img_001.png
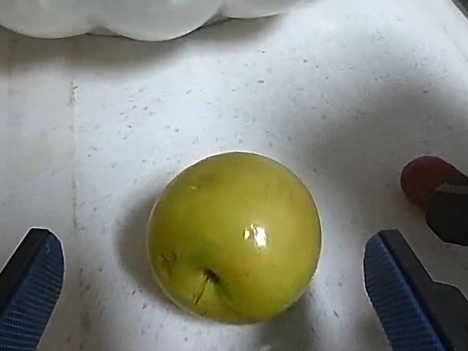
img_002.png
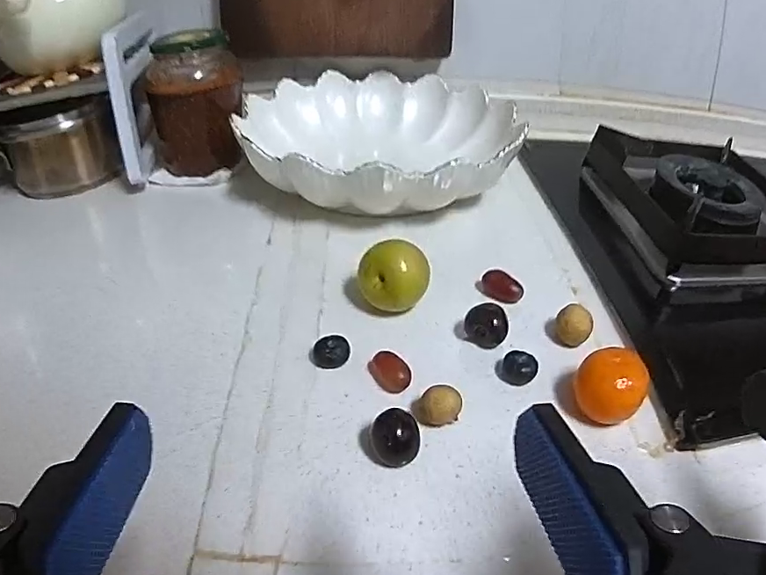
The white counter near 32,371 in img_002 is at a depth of 12.7 inches.
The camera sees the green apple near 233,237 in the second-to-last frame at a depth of 4.6 inches.
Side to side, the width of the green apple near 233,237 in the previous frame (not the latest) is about 1.8 inches.
